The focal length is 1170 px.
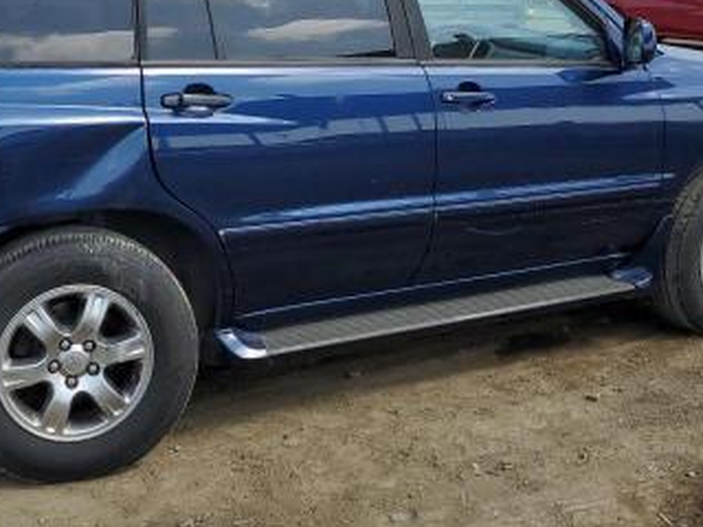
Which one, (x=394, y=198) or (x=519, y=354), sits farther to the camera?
(x=519, y=354)

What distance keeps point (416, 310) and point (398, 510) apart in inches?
34.0

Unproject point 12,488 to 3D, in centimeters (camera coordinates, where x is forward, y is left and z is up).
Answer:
(352, 103, -68)

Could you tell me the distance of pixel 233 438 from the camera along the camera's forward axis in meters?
3.96

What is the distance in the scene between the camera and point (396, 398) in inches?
171

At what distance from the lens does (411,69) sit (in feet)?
13.1

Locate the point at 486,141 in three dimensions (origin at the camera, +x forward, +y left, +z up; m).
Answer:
(4.13, -0.47, 0.43)

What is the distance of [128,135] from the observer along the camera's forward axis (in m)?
3.40

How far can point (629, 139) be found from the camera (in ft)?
14.9

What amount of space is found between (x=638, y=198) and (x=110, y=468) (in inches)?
90.6

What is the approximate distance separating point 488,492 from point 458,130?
1.21 metres

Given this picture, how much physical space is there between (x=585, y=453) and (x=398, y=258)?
0.87m

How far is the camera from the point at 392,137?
389 cm

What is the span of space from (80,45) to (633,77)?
7.26 ft

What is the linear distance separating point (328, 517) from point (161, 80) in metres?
1.38

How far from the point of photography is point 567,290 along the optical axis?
4.56 metres

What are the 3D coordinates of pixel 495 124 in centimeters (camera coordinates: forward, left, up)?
(415, -50, 49)

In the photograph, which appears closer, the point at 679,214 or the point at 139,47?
the point at 139,47

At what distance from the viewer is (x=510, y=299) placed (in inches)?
173

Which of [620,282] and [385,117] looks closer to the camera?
[385,117]

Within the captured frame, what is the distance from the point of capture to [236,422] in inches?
161
